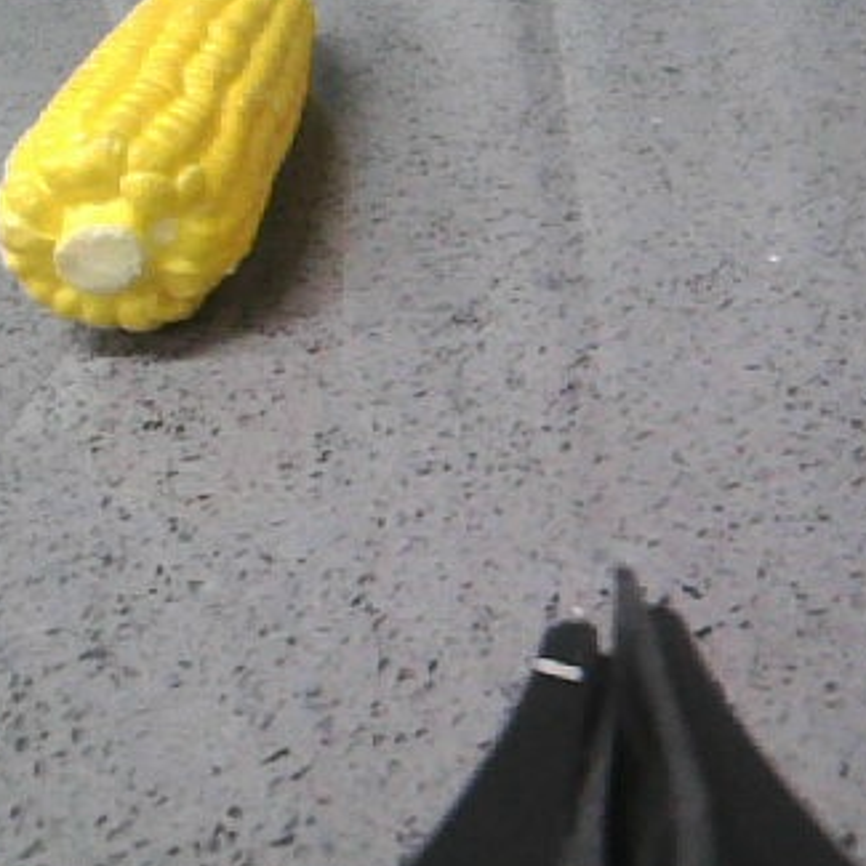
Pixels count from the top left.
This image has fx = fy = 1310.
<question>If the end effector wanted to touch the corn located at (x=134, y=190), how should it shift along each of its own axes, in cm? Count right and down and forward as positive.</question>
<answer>-9.2, -1.3, 14.7</answer>
